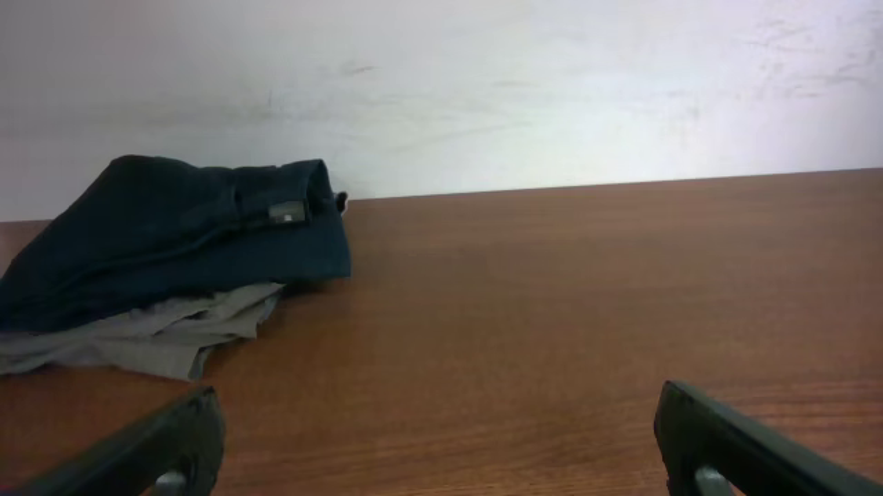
how far in front of the tool tip is the pale label at (287,212), along the approach
A) 17.1 cm
B) 29.1 cm
Answer: B)
Lateral offset direction of the pale label at (287,212) relative to the TCP: left or right?
A) left
B) right
Answer: A)
